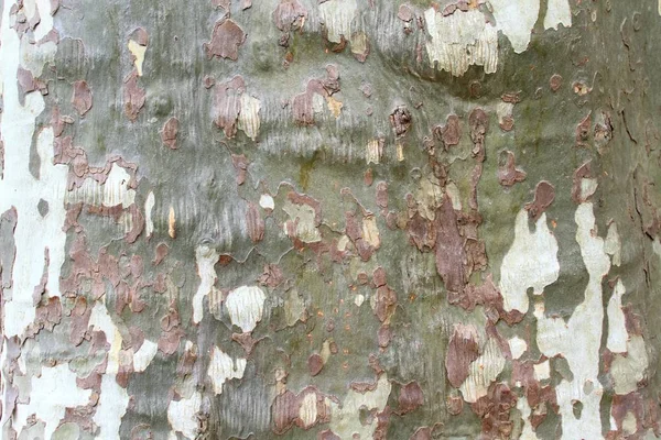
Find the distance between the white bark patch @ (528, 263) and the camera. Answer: 124.9cm
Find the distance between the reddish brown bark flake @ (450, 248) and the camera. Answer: 125.5cm
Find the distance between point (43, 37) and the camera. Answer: 125.0cm
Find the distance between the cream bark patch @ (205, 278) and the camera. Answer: 120.2cm
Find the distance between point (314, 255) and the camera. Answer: 121.7cm
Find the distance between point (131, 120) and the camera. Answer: 122.1cm
